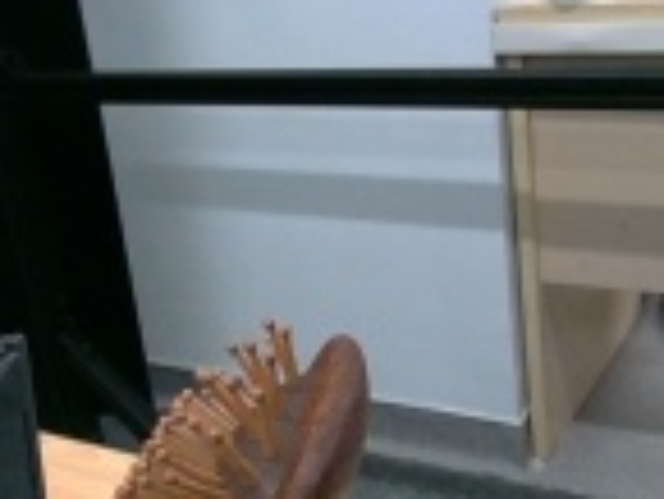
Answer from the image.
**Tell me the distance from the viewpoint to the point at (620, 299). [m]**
Estimated at 1.9 m.

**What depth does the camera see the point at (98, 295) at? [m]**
It's about 1.6 m away.

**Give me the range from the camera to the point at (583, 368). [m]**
That's 1.8 m.

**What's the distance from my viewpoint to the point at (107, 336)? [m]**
Maybe 1.7 m.

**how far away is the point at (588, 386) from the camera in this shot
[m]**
1.8 m from the camera.

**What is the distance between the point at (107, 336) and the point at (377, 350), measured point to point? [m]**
Looks like 0.4 m.

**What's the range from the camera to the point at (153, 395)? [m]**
It's roughly 1.7 m from the lens.

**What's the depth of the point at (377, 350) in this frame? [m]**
The point at (377, 350) sits about 1.7 m away.

